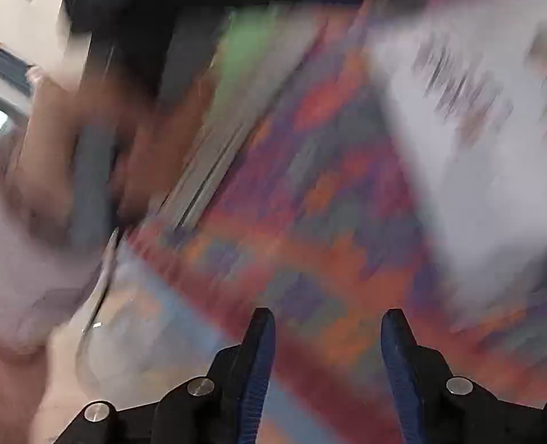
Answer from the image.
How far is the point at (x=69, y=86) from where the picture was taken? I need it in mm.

Roughly 122 mm.

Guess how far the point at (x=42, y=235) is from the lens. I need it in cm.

14.9 cm or so.

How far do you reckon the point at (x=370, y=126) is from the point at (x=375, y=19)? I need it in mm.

Roughly 123 mm in a straight line.

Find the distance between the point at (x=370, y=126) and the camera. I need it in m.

I'd say 0.222 m.

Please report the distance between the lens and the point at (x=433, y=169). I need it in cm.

The depth is 18.1 cm.

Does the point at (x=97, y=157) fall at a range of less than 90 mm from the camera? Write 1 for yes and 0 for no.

0

